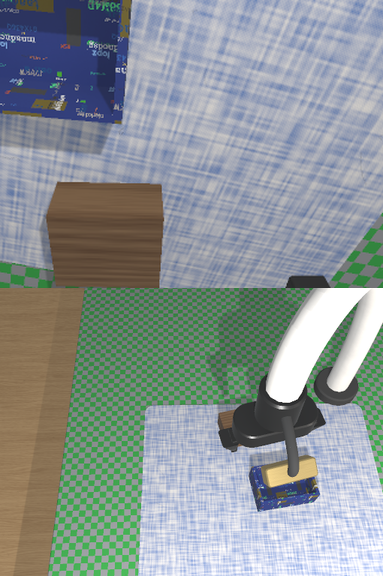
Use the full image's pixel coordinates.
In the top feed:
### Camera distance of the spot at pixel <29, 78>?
That's 23 centimetres.

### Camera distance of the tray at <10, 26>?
That's 22 centimetres.

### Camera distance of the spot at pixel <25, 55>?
That's 22 centimetres.

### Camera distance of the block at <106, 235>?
That's 24 centimetres.

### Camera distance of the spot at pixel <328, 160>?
That's 28 centimetres.

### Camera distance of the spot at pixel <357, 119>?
That's 27 centimetres.

